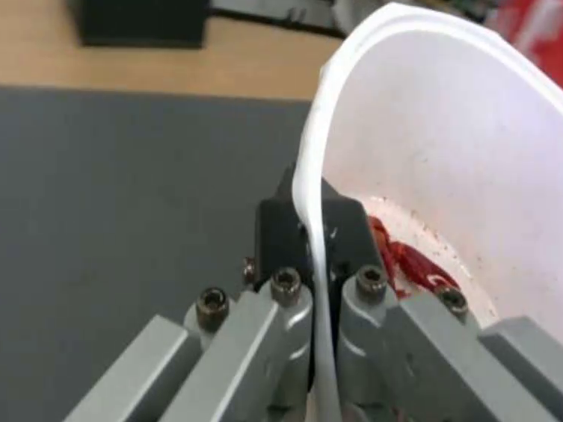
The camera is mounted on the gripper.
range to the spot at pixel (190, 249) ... 33.9 cm
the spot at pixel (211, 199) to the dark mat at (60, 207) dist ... 14.2 cm
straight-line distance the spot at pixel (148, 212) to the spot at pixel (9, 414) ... 16.4 cm
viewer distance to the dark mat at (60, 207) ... 32.3 cm
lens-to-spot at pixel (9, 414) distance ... 22.3 cm
